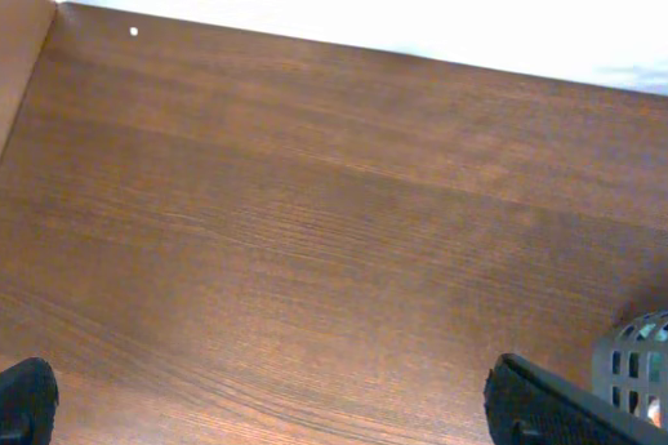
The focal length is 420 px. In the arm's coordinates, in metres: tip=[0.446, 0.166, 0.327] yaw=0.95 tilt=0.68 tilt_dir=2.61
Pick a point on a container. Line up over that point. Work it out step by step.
Container: pixel (657, 368)
Spot straight below the gripper: (306, 340)
Error right in the picture: about 0.271 m
Error up in the picture: about -0.015 m
Picture right, in the arm's axes = (cos(yaw), sin(yaw)) = (cos(0.95), sin(0.95)) = (0.582, 0.813)
Picture up, in the arm's axes = (-sin(yaw), cos(yaw)) = (-0.813, 0.582)
Move = error right * picture right + error up * picture up = 0.271 * (0.582, 0.813) + (-0.015) * (-0.813, 0.582) = (0.170, 0.212) m
Goal = tip + move = (0.446, 0.166) + (0.170, 0.212) = (0.616, 0.378) m
Length of the move = sqrt(0.170^2 + 0.212^2) = 0.272 m
Lined up already (within 0.02 m)? 0.272 >= 0.02, so no
